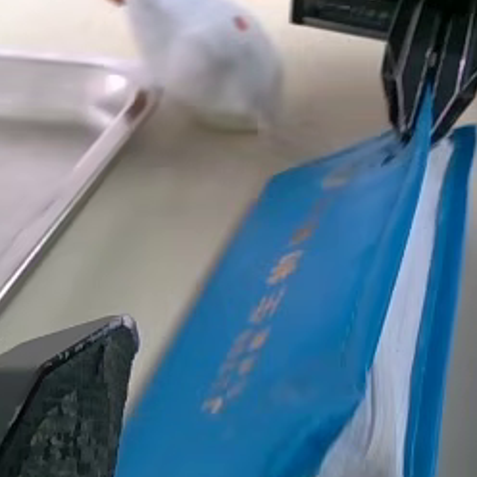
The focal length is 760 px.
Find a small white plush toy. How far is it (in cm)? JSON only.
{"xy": [214, 62], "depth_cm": 31.3}
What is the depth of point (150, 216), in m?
0.296
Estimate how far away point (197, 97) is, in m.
0.325
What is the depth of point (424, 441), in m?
0.148
